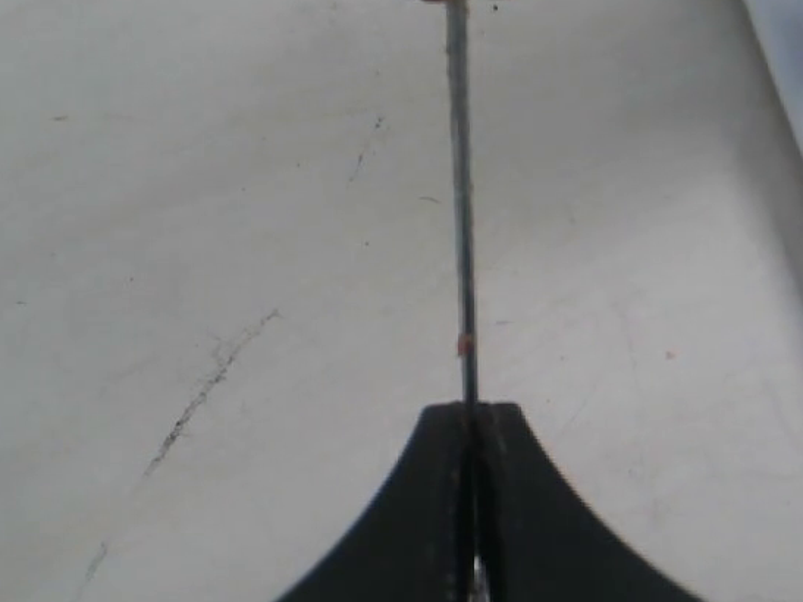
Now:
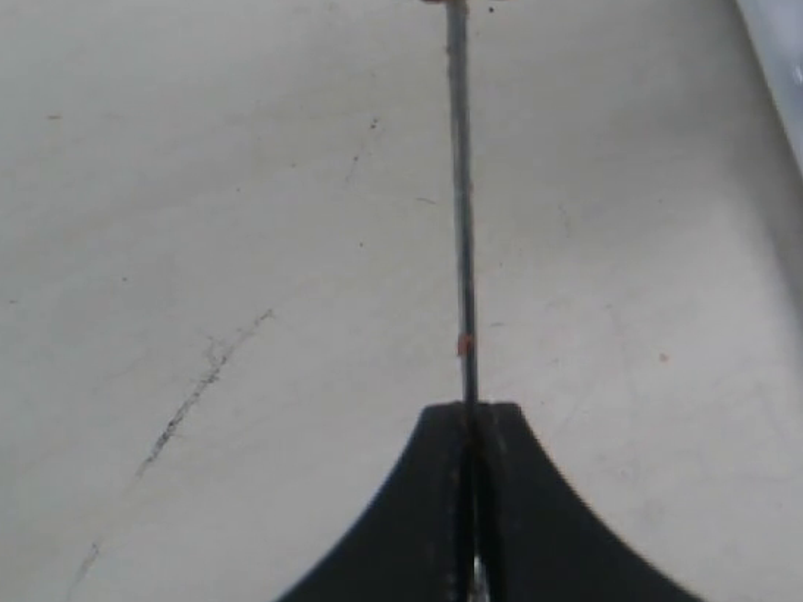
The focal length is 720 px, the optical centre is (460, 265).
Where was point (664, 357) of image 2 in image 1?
[670, 355]
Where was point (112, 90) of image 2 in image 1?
[116, 91]
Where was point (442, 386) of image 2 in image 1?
[447, 384]
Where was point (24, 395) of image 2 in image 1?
[31, 396]
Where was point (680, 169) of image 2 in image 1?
[685, 165]
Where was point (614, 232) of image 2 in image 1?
[619, 230]
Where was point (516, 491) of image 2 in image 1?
on the gripper
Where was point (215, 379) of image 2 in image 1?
[221, 379]
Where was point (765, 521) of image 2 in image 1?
[773, 519]
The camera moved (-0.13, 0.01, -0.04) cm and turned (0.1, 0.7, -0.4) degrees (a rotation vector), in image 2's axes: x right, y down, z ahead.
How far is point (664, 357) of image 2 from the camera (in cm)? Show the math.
Match in image 1: (670, 355)
Lens distortion: small
Without the rotation = (670, 355) rotated by (-0.1, -0.7, 0.4) degrees = (660, 357)
Disparity in x = 660 - 664 = -4 px, too small to triangulate
Estimated depth: about 23.0 cm
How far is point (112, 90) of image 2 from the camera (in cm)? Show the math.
Match in image 1: (116, 91)
Lens distortion: small
Without the rotation = (116, 91) rotated by (-0.1, -0.7, 0.4) degrees = (107, 89)
Disparity in x = 107 - 112 = -5 px, too small to triangulate
Estimated depth: about 23.5 cm
